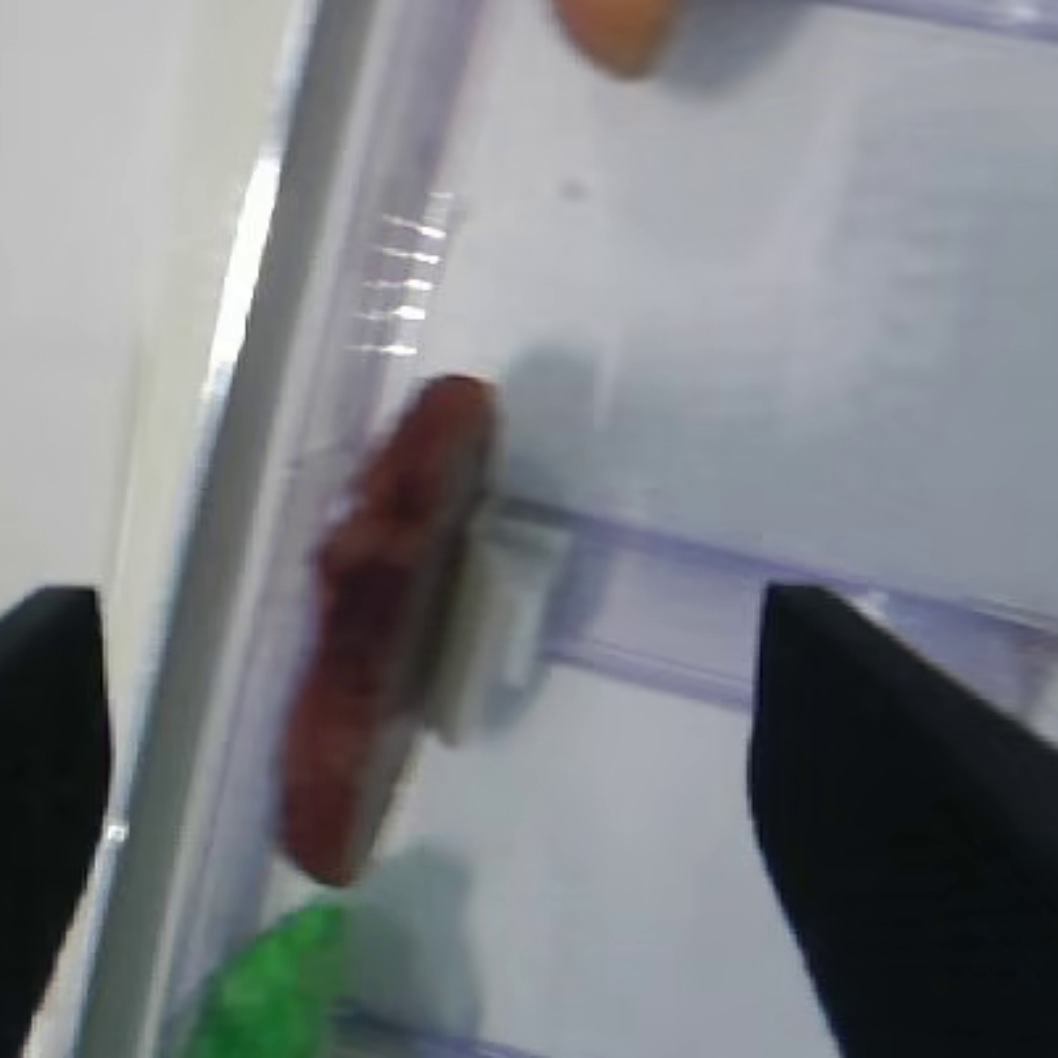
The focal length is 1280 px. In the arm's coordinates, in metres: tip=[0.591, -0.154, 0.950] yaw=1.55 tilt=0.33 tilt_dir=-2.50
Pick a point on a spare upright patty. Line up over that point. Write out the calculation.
Spare upright patty: pixel (386, 634)
Where the gripper would land: (578, 434)
Offset right in the image ≈ -0.021 m
Offset up in the image ≈ -0.019 m
Image right, in the arm's axes = (cos(yaw), sin(yaw)) = (cos(1.55), sin(1.55)) = (0.021, 1.000)
Image up, in the arm's axes = (-sin(yaw), cos(yaw)) = (-1.000, 0.021)
Move = offset right × image right + offset up × image up = -0.021 × (0.021, 1.000) + (-0.019) × (-1.000, 0.021) = (0.019, -0.021) m
Target = tip + move = (0.591, -0.154) + (0.019, -0.021) = (0.610, -0.175) m
Distance to move = √(0.019² + (-0.021)²) = 0.028 m
Lined up before the move (within 0.02 m)? 0.028 ≥ 0.02, so no
